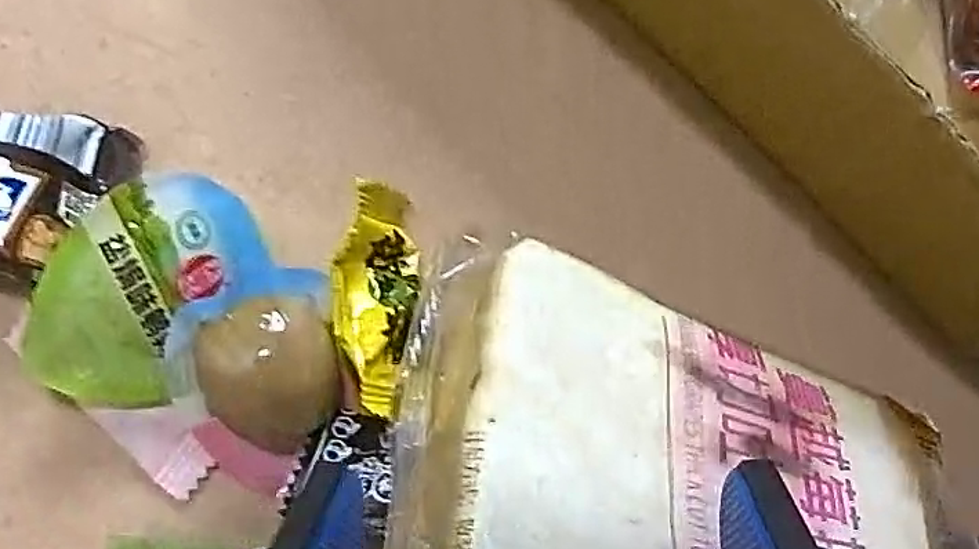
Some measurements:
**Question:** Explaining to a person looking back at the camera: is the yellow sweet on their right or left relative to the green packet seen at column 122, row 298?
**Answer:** Left.

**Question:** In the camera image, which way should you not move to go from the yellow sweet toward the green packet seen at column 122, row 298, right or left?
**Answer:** Right.

